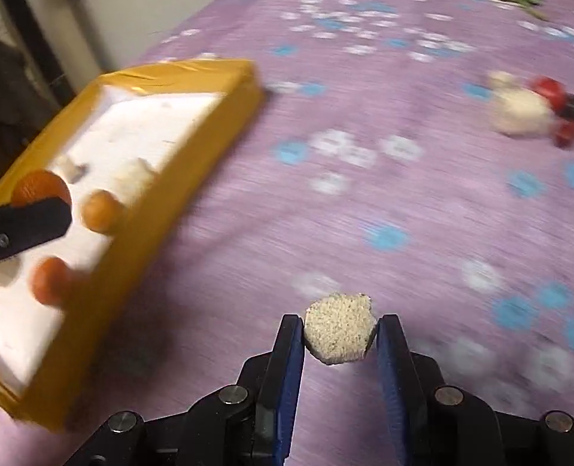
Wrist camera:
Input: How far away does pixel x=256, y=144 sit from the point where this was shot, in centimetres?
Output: 27.1 cm.
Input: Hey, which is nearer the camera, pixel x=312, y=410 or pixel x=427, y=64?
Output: Pixel x=312, y=410.
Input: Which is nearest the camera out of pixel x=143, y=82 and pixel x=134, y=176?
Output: Pixel x=134, y=176.
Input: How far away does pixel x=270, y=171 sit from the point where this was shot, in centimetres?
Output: 24.8 cm.
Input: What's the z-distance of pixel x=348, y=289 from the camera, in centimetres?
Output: 18.2 cm.
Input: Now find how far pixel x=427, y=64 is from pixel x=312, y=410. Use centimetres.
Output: 29.6 cm.
